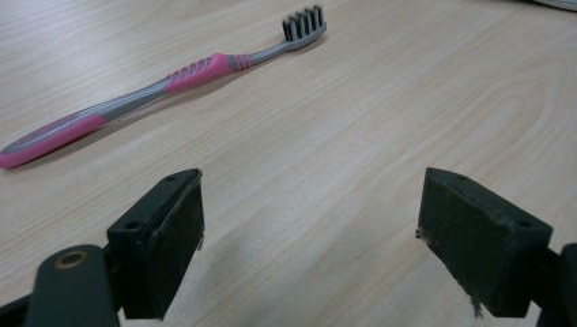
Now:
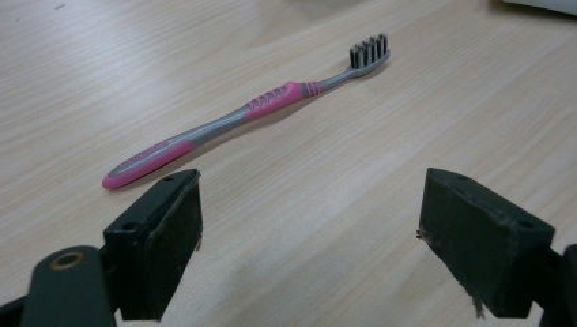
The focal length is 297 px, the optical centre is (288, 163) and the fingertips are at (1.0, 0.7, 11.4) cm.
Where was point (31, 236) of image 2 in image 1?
out of view
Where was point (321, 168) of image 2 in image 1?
[245, 142]
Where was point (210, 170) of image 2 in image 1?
[124, 147]
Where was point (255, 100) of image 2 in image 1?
[177, 72]
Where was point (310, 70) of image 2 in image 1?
[244, 43]
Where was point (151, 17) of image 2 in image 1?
out of view
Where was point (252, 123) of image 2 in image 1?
[175, 97]
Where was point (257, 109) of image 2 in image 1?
[177, 82]
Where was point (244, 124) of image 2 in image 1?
[166, 98]
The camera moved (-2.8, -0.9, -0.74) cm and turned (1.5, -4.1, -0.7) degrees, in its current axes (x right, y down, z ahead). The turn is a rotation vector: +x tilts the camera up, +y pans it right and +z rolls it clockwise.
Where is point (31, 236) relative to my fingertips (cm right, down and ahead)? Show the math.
In image 1: out of view, so can't triangulate
Depth ≈ 13.9 cm
Right of the camera ≈ -12.2 cm
Down from the camera ≈ 3.4 cm
From the fingertips = (right, down, depth) - fingertips = (-12.2, 3.4, 13.9) - (1.0, 0.7, 11.4) = (-13.2, 2.7, 2.5) cm
If I closed now, would that point be between the fingertips? no
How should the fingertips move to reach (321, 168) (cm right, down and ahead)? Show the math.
In image 1: (245, 142)
Lens distortion: small
Corrected for the turn = (245, 142) rotated by (-1.5, 4.1, 0.7) degrees = (267, 150)
Parallax in x = 267 - 321 = -54 px
Pixels from centre = 267 - 288 = -21 px
Depth = (focal length × move right - pixels from centre × move ahead) / parallax = (297 × (-2.8) - (-21) × (-0.74)) / (-54) = (-831.6 - 15.54) / (-54) = -847.14 / (-54) = 15.7 cm
Right of the camera = (x - centre x) × depth / focal length = (321 - 288) × 15.7 / 297 = 1.7 cm
Down from the camera = (y - centre y) × depth / focal length = (168 - 163) × 15.7 / 297 = 0.3 cm
From the fingertips = (right, down, depth) - fingertips = (1.7, 0.3, 15.7) - (1.0, 0.7, 11.4) = (0.7, -0.4, 4.3) cm
If I closed now, would that point be between the fingertips? no
